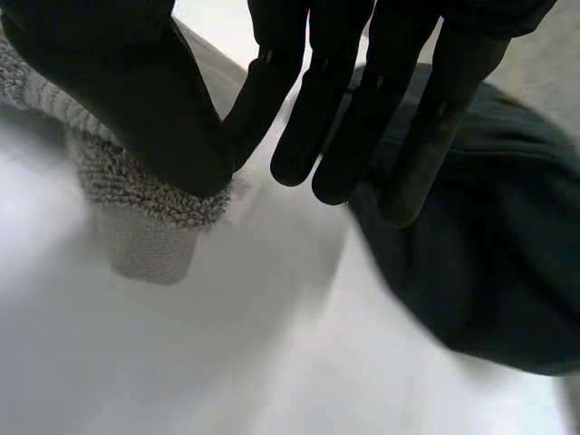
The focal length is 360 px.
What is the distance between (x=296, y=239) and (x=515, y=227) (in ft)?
0.364

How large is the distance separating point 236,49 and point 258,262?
0.689 ft

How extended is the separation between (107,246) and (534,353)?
0.205 meters

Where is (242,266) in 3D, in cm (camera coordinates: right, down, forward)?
(-2.2, 2.6, 17.6)

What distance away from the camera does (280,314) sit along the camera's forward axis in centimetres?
17.2

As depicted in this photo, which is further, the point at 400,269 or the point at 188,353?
the point at 400,269

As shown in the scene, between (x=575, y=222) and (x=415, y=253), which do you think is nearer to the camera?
(x=575, y=222)

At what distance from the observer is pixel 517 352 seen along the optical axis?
0.592 feet

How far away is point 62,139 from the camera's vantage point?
0.152 meters

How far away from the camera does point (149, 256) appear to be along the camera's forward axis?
5.90 inches

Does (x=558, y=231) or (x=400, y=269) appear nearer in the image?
(x=558, y=231)

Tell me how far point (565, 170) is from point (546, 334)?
0.078m

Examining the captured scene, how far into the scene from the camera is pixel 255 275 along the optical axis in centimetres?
17.7

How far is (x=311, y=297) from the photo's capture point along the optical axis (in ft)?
0.613

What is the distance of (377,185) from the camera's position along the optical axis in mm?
239

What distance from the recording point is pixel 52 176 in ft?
0.469

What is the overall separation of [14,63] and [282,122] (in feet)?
0.541

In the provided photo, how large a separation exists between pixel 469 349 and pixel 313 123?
0.162 metres

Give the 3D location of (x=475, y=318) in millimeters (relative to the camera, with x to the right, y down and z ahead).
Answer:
(103, 57, 194)

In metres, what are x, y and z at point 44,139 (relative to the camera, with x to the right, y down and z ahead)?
(-0.101, -0.032, 0.148)

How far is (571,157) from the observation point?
0.518ft
